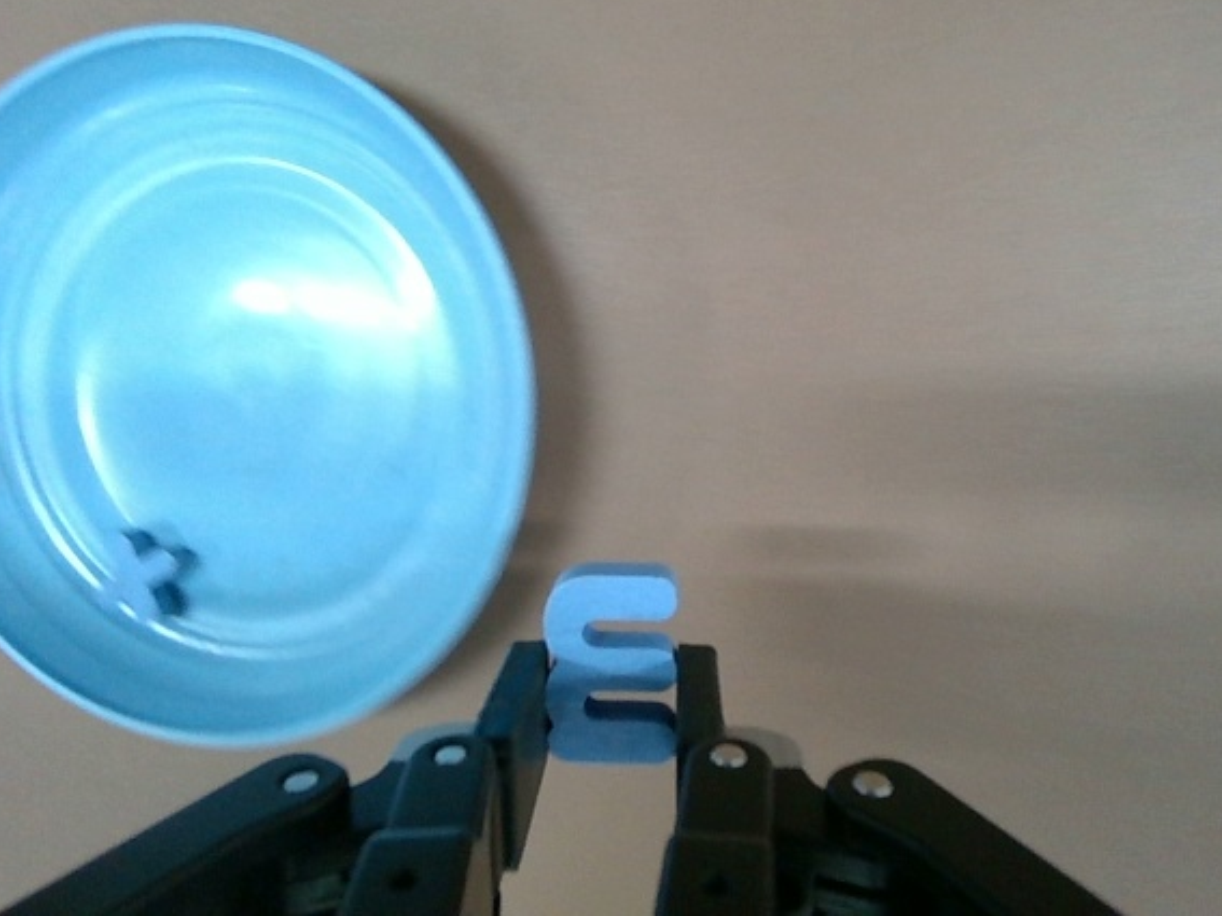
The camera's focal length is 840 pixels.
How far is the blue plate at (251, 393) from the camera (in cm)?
22.9
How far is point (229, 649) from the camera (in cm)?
25.5
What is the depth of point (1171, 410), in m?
0.22
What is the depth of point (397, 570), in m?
0.24
